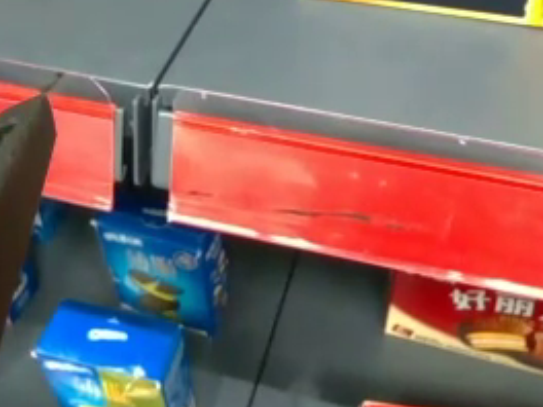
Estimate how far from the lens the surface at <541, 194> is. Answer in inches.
8.8 inches.

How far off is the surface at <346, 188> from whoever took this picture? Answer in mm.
241 millimeters.

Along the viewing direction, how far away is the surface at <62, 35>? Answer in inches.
10.6 inches.

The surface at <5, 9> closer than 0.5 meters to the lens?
Yes.

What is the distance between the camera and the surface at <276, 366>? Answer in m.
0.634 meters.

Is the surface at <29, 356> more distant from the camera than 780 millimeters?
No.

